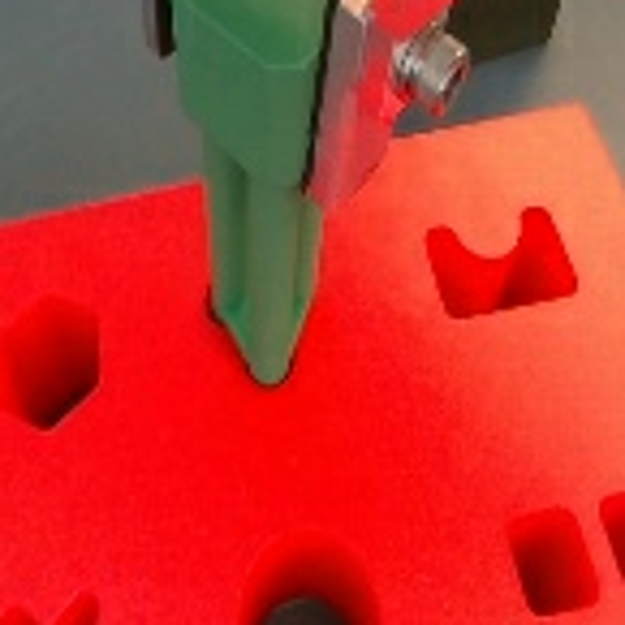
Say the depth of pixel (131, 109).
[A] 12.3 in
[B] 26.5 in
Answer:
A
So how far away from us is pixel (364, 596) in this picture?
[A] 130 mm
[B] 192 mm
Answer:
B
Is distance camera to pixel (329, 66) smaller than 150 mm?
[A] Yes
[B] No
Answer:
A
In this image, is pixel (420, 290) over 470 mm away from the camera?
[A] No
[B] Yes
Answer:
A
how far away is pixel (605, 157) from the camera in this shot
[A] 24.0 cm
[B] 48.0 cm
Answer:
A
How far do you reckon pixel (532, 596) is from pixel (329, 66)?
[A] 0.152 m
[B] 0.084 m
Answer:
A
